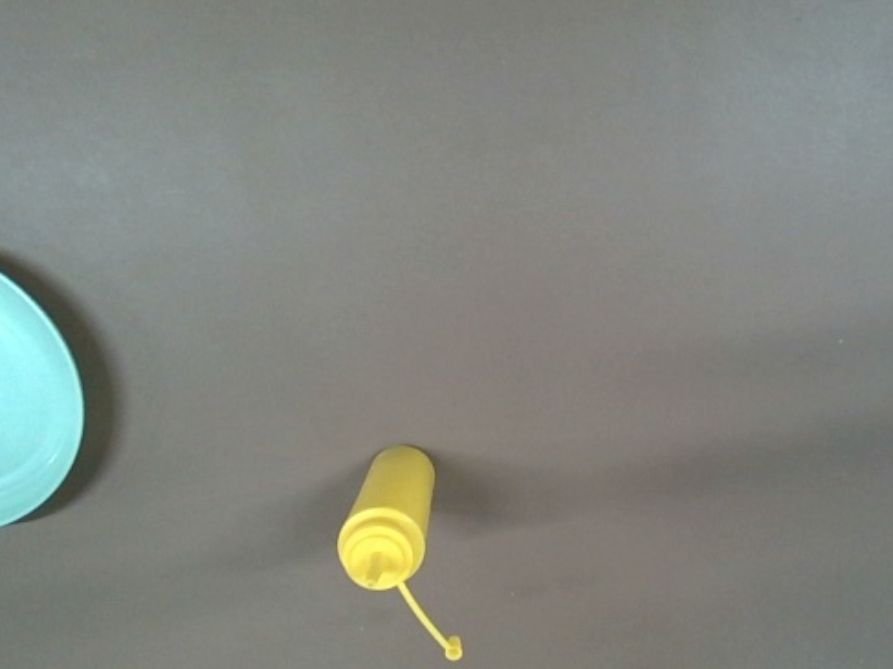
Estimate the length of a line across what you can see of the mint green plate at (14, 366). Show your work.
Actual size ≈ 16.4 cm
Edges: (14, 281), (14, 523)
Apparent size = 523 - 281 = 242 px
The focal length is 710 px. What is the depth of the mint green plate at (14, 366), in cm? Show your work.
Distance from the camera = focal length * actual size / apparent size = 710 * 16.4 / 242 = 48.1 cm
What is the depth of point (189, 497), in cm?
51.3
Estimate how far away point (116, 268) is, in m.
0.467
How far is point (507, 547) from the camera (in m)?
0.544
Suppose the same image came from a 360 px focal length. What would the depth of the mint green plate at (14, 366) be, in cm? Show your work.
Distance from the camera = focal length * actual size / apparent size = 360 * 16.4 / 242 = 24.4 cm
